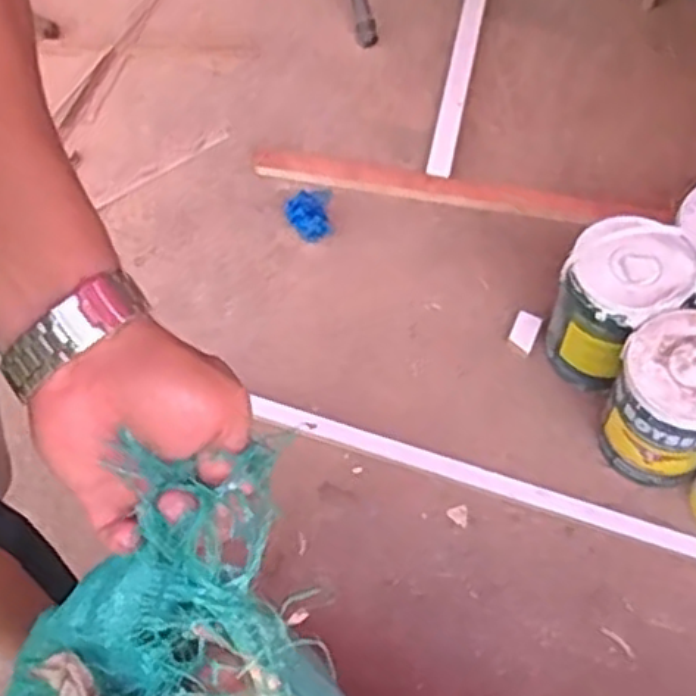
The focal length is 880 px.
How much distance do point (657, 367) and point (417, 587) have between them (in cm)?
45.4

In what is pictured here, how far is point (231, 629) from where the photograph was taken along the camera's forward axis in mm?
441

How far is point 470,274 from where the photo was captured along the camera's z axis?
1.514 m

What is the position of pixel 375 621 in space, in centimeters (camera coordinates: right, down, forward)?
(4.0, 39.6, 122.9)

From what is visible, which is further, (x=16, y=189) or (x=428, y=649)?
(x=428, y=649)

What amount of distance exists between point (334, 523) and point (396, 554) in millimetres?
104

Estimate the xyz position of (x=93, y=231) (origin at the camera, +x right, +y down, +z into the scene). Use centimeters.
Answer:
(-11.0, -4.8, 38.9)

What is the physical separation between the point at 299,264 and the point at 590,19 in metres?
0.873

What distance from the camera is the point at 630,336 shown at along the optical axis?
1.212 meters

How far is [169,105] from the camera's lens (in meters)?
1.782

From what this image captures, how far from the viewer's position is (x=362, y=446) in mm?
1347

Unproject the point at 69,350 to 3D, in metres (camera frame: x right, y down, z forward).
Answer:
(-0.117, 0.003, 0.373)

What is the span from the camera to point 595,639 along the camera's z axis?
1.204 meters

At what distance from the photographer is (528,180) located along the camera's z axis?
1.672 meters

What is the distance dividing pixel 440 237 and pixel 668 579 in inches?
26.59

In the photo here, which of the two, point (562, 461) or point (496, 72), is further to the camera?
point (496, 72)

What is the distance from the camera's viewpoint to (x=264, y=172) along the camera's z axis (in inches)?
65.33

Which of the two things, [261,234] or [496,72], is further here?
[496,72]

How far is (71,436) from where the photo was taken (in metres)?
0.386

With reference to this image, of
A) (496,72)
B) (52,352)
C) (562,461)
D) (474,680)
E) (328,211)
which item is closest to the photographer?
(52,352)

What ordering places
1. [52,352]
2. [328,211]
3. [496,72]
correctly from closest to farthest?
[52,352] → [328,211] → [496,72]

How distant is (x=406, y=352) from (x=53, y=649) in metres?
1.026

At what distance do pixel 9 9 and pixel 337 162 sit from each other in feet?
4.168
